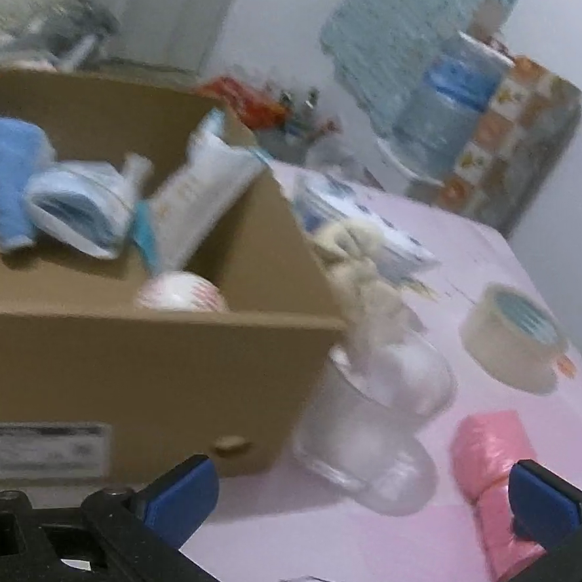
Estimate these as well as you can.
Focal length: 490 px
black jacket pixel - black jacket not found
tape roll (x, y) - column 514, row 337
